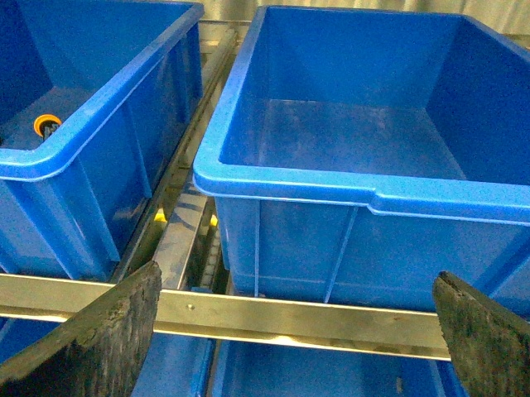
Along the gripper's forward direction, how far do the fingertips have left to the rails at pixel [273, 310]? 13.3 centimetres
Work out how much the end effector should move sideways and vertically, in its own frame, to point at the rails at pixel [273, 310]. left by 0.1 centimetres, down by 16.5 centimetres
